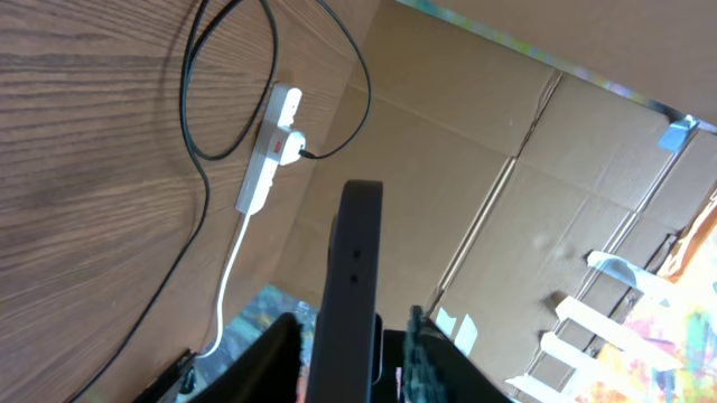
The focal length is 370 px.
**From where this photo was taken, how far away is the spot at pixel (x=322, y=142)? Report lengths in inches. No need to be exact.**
36 inches

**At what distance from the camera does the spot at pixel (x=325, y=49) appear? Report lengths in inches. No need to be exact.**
25 inches

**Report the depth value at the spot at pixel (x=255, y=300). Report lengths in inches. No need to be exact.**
42 inches

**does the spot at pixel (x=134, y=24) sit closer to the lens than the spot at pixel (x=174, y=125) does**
yes

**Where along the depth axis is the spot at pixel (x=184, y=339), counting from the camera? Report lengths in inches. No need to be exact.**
24 inches

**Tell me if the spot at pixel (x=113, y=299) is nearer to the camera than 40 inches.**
yes

